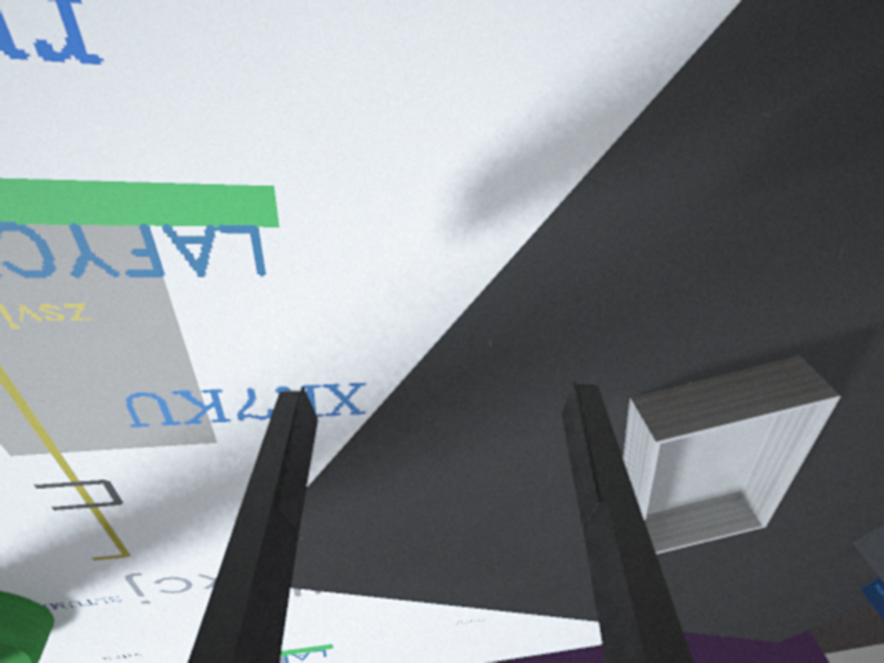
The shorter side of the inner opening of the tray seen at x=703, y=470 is 74 mm.
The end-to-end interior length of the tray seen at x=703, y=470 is 118 mm.
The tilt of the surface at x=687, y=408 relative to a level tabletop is 90 degrees.
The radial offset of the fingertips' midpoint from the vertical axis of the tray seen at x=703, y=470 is 190 mm.
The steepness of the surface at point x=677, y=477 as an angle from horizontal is 0 degrees.
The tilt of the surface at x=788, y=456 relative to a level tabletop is 90 degrees.
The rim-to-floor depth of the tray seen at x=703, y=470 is 22 mm.
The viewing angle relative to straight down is 42 degrees.
